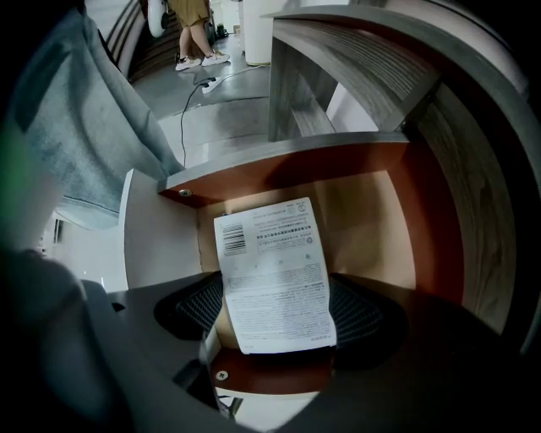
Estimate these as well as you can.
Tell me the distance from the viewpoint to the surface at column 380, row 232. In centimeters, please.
11.5 cm, roughly.
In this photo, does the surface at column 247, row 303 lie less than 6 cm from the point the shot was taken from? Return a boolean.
false
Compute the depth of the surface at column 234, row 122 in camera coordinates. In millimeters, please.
The surface at column 234, row 122 sits about 699 mm away.
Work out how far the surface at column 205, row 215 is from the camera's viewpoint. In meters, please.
Depth: 0.140 m.
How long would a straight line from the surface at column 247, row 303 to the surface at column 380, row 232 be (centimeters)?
The distance is about 15.0 cm.
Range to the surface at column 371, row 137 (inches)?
Roughly 3.0 in.
